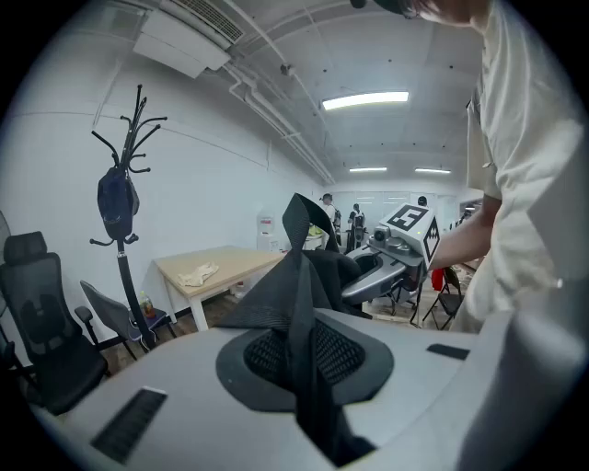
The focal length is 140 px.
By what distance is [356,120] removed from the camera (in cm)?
269.9

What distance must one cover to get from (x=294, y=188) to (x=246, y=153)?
1.83 m

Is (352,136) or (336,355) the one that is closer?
(336,355)

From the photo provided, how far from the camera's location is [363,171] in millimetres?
5143

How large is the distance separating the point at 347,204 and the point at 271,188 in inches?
145.27

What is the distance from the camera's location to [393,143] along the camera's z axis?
3402 mm

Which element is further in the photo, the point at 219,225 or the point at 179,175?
the point at 219,225

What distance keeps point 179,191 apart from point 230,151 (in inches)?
39.20

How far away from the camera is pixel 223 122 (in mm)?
1541

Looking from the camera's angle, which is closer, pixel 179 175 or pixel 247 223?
pixel 179 175

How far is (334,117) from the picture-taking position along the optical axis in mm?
2683

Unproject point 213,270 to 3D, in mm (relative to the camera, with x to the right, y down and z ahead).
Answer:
(-543, 231, 835)

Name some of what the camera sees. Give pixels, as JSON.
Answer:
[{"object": "dark bag", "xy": [117, 207]}]

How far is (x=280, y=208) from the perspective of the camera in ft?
10.35

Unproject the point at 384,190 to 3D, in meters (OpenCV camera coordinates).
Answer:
(3.520, -1.810, 4.801)

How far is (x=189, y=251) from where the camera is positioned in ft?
4.62

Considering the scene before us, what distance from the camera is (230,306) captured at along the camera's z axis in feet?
5.85
